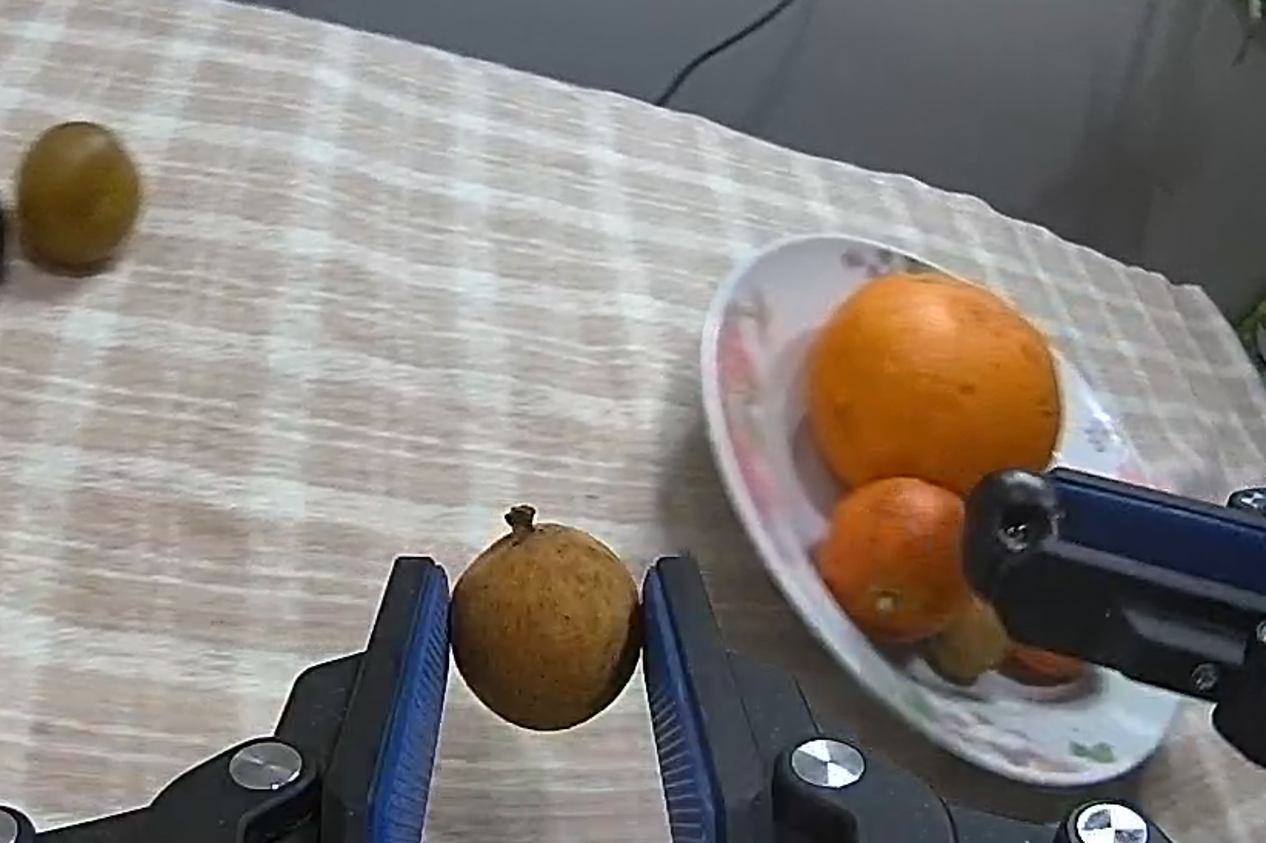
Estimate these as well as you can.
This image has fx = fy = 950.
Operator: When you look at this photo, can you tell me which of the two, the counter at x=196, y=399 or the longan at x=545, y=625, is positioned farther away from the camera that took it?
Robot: The counter is farther.
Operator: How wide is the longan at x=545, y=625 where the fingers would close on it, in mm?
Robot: 27 mm or so.
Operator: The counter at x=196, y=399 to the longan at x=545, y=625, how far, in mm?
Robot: Somewhere around 118 mm.
